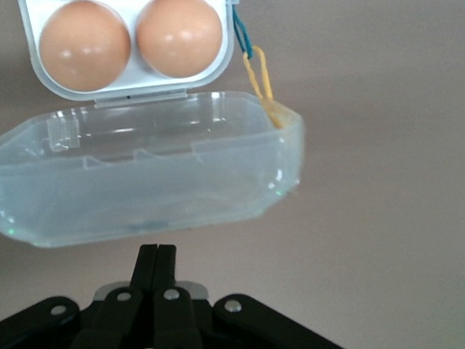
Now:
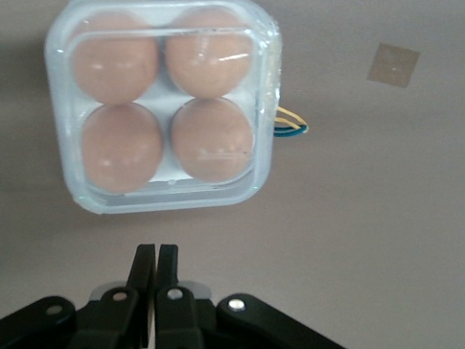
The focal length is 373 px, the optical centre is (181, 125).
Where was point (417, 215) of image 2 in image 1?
[410, 132]
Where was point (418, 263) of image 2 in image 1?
[414, 185]
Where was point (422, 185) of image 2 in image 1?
[413, 98]
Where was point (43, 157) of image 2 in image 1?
[11, 78]
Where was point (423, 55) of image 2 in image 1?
out of view
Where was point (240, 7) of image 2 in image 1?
out of view
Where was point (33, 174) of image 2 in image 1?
[2, 96]
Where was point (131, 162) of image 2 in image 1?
[92, 52]
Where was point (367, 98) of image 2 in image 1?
[349, 1]
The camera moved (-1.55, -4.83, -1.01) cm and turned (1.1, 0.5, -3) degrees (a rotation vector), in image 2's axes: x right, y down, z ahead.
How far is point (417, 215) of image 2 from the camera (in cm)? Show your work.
In image 1: (410, 132)
Lens distortion: small
With the camera's turn undone = (410, 132) rotated by (-1.1, -0.5, 3) degrees = (405, 151)
Disparity in y = 151 - 215 = -64 px
Pixels from centre = 151 - 125 = 26 px
Depth = (focal length × move down - pixels from centre × move ahead) / disparity = (373 × (-4.83) - 26 × (-1.01)) / (-64) = (-1801.59 - (-26.26)) / (-64) = -1775.33 / (-64) = 27.7 cm
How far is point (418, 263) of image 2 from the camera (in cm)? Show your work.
In image 1: (414, 185)
Lens distortion: small
With the camera's turn undone = (414, 185) rotated by (-1.1, -0.5, 3) degrees = (407, 204)
Disparity in y = 204 - 263 = -59 px
Pixels from centre = 204 - 125 = 79 px
Depth = (focal length × move down - pixels from centre × move ahead) / disparity = (373 × (-4.83) - 79 × (-1.01)) / (-59) = (-1801.59 - (-79.79)) / (-59) = -1721.8 / (-59) = 29.2 cm
